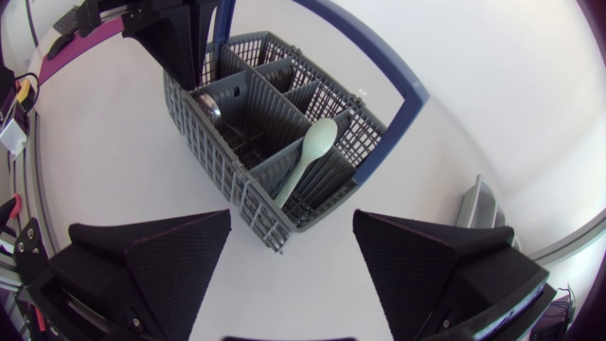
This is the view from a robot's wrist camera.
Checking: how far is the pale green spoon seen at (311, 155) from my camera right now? 18.8cm
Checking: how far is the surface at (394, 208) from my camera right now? 30.7cm
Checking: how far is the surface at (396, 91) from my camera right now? 49.1cm
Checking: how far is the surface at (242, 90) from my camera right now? 24.1cm
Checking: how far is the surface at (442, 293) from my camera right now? 3.8cm
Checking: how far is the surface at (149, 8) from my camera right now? 8.8cm
